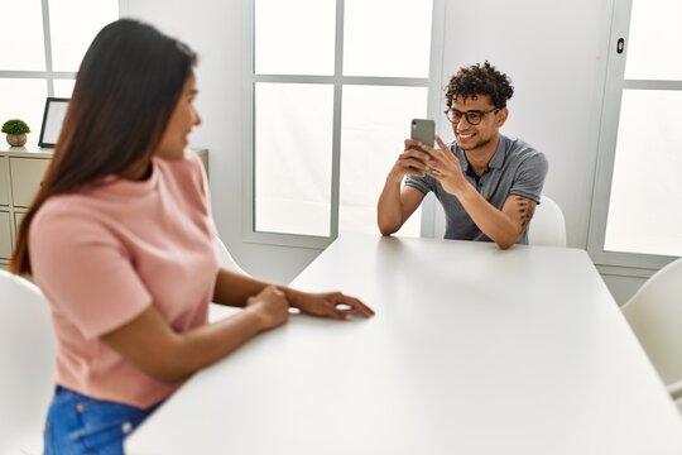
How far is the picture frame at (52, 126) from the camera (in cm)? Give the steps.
Edges: (58, 97), (46, 148)
Physical size ≈ 28.2 cm
Size in pixels = √((58 − 46)² + (148 − 97)²) = 52 px
Focal length ≈ 610 px
Distance = focal length × physical size ÷ size in pixels = 610 × 28.2 ÷ 52 = 330.8 cm
